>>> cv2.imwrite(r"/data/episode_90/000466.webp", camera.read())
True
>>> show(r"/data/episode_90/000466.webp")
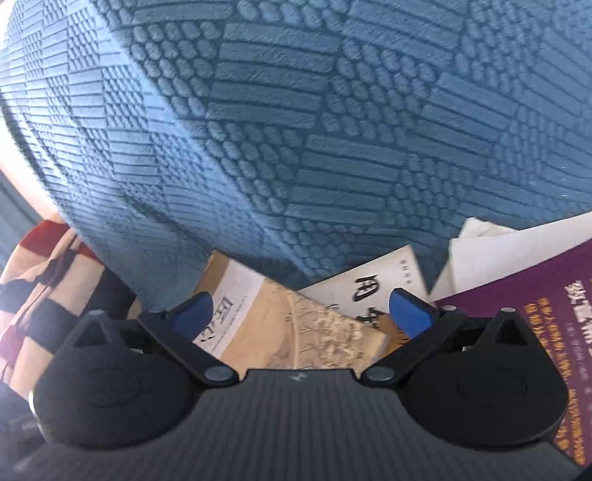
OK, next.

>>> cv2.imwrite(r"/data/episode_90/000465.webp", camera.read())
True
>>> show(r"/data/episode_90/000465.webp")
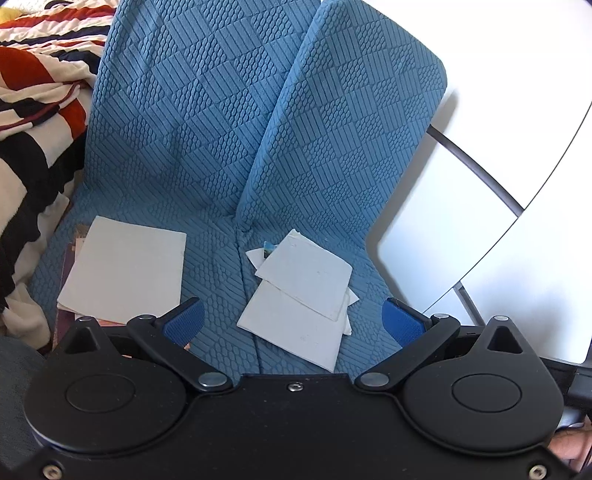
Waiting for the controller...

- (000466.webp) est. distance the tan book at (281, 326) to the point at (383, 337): 8.2 cm
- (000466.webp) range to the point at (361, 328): 16.1 cm
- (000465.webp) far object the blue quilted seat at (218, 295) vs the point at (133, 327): the blue quilted seat at (218, 295)
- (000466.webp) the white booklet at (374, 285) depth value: 19.0 cm
